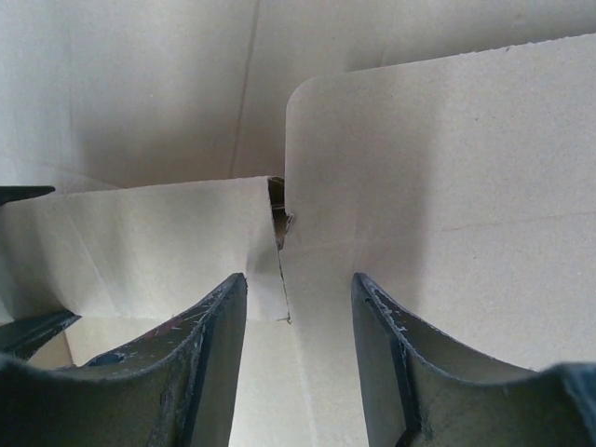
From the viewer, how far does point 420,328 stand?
3.65 inches

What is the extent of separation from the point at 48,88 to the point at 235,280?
0.171m

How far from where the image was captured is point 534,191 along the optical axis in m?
0.162

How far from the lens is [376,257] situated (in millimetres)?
168

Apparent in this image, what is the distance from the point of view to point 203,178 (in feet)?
0.698

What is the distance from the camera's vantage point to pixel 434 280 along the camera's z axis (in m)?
0.176

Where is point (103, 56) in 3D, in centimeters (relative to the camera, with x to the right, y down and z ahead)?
(-9.9, -8.5, 20.8)

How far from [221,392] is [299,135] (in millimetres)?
93

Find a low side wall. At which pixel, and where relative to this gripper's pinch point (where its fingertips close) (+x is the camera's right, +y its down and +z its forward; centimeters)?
(128, 242), offset (-7.1, -1.3, 2.2)

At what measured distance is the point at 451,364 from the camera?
0.228 ft

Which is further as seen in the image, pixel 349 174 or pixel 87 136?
pixel 87 136

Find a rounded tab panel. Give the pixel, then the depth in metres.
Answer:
(492,186), 0.161 metres

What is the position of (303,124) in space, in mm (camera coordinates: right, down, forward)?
(2, -37, 151)

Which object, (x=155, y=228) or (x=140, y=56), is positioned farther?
(x=140, y=56)

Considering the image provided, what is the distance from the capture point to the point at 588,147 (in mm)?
152

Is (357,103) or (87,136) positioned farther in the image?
(87,136)

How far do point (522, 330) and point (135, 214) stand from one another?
18.3 centimetres

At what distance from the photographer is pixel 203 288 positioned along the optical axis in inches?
6.77

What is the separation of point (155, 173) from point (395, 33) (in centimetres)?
13.8
